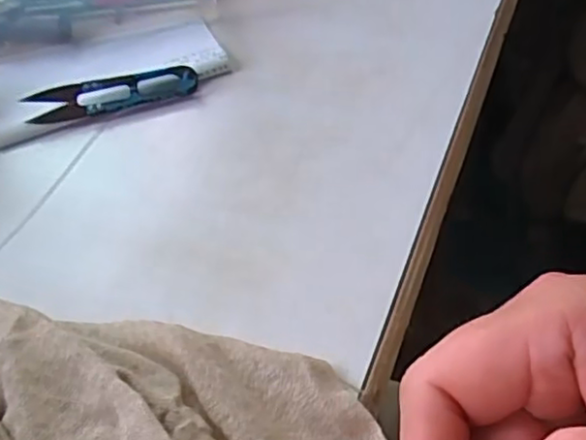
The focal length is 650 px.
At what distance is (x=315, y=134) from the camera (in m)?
0.382

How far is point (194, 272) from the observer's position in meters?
0.327

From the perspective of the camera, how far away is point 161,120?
39.9 centimetres

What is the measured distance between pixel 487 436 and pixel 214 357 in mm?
140

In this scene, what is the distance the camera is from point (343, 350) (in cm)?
28.9

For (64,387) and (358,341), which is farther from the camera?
(358,341)

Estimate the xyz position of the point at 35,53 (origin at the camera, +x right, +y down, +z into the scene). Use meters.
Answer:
(-0.173, -0.112, 0.454)

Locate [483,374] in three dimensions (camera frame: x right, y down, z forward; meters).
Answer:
(0.047, 0.038, 0.157)

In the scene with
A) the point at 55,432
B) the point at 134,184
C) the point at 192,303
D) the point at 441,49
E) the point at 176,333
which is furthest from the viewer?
the point at 441,49

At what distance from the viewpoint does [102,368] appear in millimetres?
244

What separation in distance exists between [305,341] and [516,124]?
718mm

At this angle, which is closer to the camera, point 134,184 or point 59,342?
point 59,342

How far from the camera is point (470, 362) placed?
0.520ft

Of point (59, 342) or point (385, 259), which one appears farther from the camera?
point (385, 259)

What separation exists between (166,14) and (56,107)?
115mm

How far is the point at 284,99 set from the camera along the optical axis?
40.5 cm

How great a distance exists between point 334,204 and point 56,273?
5.71 inches

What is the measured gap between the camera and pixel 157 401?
251 mm

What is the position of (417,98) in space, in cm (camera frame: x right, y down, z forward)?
(7.5, -7.3, 39.1)

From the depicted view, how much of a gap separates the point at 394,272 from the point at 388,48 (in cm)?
17.7

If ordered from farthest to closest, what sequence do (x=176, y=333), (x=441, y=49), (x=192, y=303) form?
(x=441, y=49), (x=192, y=303), (x=176, y=333)

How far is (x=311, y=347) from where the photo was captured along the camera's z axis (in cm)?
29.2

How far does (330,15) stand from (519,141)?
1.790 feet
